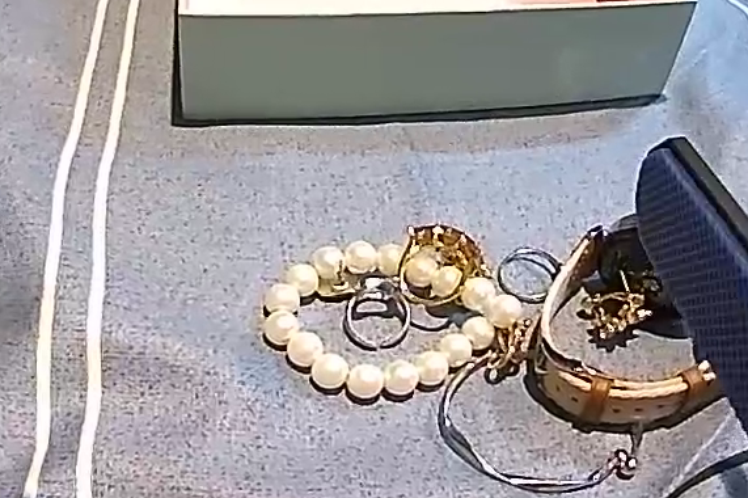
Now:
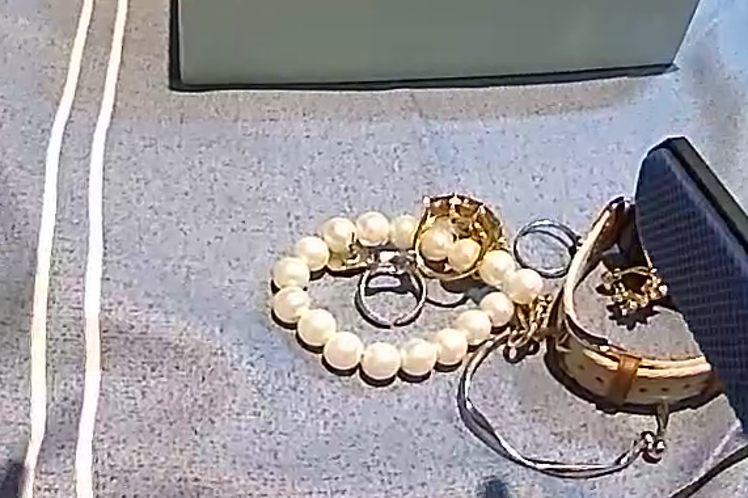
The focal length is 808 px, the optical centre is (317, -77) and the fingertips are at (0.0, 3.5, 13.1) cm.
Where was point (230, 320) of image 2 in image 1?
[223, 342]
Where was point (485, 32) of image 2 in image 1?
[473, 67]
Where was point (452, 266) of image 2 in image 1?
[436, 292]
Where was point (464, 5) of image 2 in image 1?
[456, 42]
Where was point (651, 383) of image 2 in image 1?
[624, 403]
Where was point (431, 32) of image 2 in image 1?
[421, 68]
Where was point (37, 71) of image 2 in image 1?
[45, 108]
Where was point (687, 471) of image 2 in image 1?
[658, 487]
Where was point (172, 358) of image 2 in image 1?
[167, 377]
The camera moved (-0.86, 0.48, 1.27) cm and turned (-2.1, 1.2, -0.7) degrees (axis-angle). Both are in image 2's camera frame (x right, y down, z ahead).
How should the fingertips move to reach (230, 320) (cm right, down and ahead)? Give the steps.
Match in image 1: (223, 342)
Lens distortion: too large to triangulate
Depth ≈ 18.7 cm
Right of the camera ≈ -2.2 cm
Down from the camera ≈ 10.1 cm
From the fingertips = (right, down, depth) - fingertips = (-2.2, 10.1, 18.7) - (0.0, 3.5, 13.1) = (-2.2, 6.6, 5.6) cm
Would the fingertips close on that exact spot? no
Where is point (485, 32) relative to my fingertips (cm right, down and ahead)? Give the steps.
Match in image 1: (473, 67)
Lens distortion: small
With the camera's turn undone = (473, 67) rotated by (2.1, -1.2, 0.7) degrees = (453, 38)
Parallax in x = 453 - 485 = -32 px
Pixels from centre = 453 - 317 = 136 px
Depth = (focal length × move right - pixels from centre × move ahead) / parallax = (808 × (-0.86) - 136 × 1.27) / (-32) = (-694.88 - 172.72) / (-32) = -867.6 / (-32) = 27.1 cm
Right of the camera = (x - centre x) × depth / focal length = (485 - 317) × 27.1 / 808 = 5.6 cm
Down from the camera = (y - centre y) × depth / focal length = (32 - (-77)) × 27.1 / 808 = 3.7 cm
From the fingertips = (right, down, depth) - fingertips = (5.6, 3.7, 27.1) - (0.0, 3.5, 13.1) = (5.6, 0.2, 14.0) cm
Would the fingertips close on that exact spot? no
